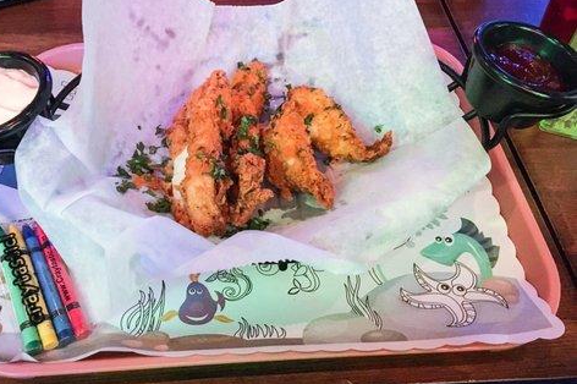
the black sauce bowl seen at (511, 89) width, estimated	7cm
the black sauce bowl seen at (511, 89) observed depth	61cm
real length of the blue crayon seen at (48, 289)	8cm
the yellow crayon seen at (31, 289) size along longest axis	8cm
